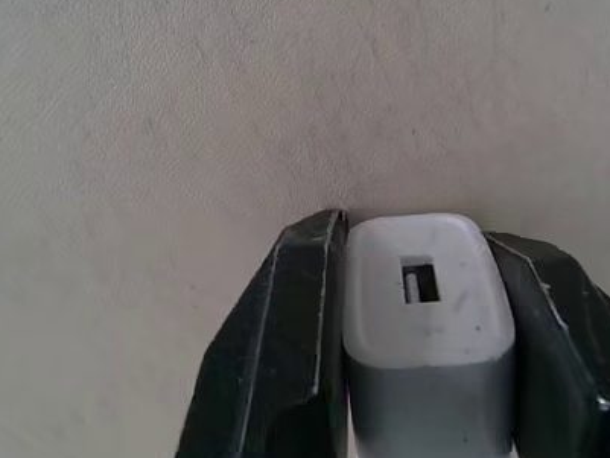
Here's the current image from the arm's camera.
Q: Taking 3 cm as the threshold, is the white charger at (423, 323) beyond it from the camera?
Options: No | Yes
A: Yes
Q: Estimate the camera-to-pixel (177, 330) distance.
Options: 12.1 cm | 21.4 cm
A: 12.1 cm
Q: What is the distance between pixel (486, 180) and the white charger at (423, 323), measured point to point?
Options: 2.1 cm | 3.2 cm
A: 3.2 cm
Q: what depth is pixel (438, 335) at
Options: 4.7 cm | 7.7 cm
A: 7.7 cm
